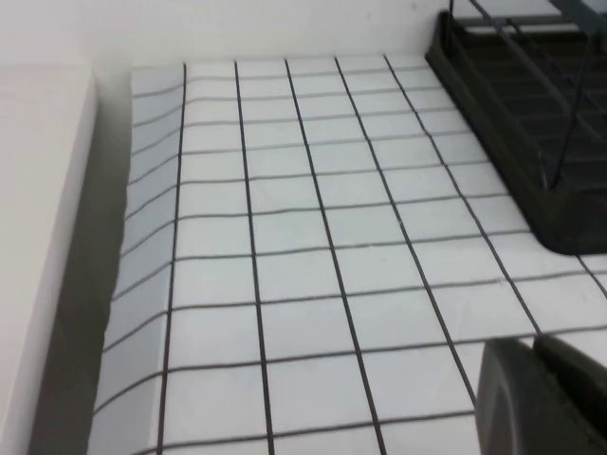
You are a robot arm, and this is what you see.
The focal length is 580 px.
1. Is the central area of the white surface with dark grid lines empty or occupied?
Empty
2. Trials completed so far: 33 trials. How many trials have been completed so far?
33 trials
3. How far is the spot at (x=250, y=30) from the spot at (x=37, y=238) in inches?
11.7
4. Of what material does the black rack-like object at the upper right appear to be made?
Metal or plastic
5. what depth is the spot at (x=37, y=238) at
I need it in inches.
14.6
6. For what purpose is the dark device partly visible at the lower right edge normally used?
Gripping objects
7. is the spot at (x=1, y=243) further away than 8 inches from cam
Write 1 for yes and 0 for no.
1
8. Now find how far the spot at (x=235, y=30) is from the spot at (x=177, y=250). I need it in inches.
11.1
